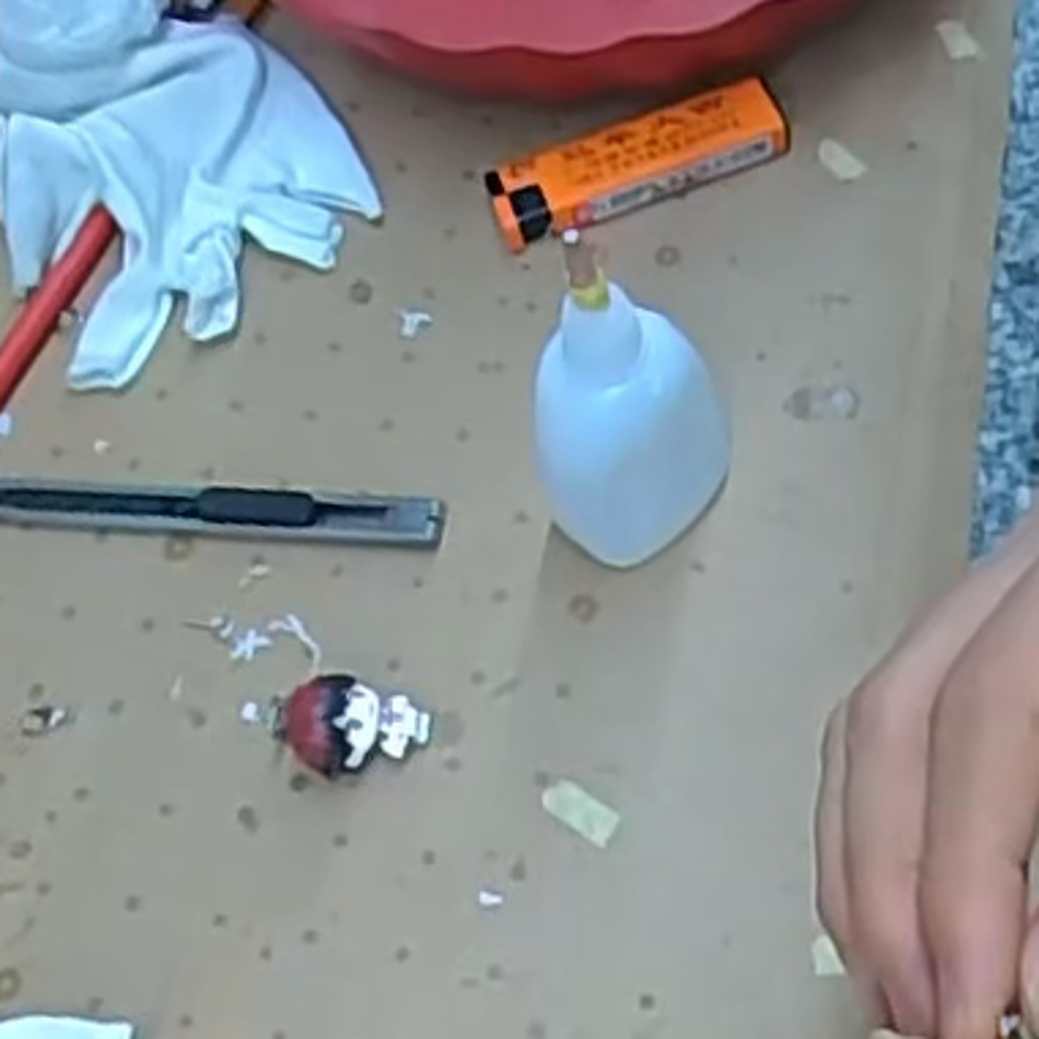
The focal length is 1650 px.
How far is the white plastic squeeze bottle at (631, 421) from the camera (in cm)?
35.0
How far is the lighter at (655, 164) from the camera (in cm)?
43.5
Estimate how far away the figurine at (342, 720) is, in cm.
35.7
